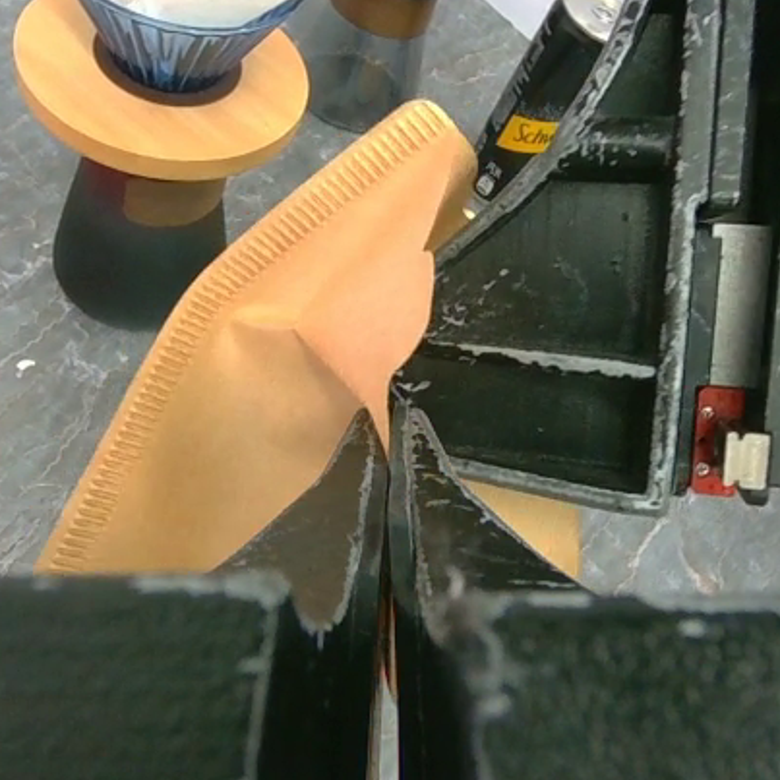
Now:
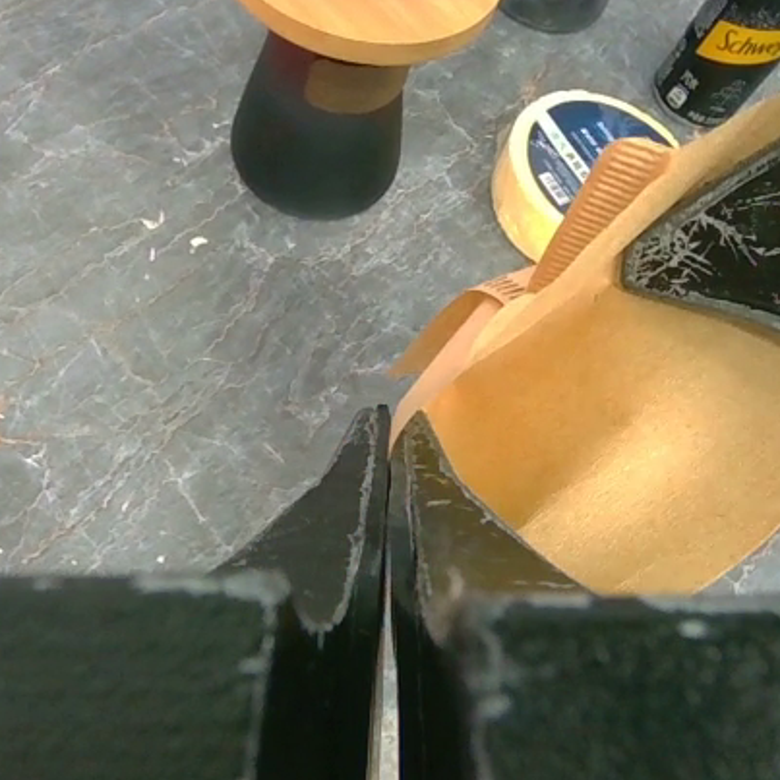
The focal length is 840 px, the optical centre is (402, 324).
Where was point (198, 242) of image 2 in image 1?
[25, 365]
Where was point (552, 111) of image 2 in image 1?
hidden
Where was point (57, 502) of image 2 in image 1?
out of view
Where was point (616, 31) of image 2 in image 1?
hidden
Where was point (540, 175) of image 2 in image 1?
hidden
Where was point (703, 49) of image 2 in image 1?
[502, 141]
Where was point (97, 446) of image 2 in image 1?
out of view
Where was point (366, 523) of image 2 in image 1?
on the gripper
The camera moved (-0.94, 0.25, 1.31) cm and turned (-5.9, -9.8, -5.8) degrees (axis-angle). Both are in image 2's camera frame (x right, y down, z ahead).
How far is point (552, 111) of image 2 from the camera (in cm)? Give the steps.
In image 1: hidden, so can't triangulate
Depth ~ 45.8 cm
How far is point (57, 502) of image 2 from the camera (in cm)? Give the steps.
In image 1: out of view, so can't triangulate
Depth ~ 34.6 cm
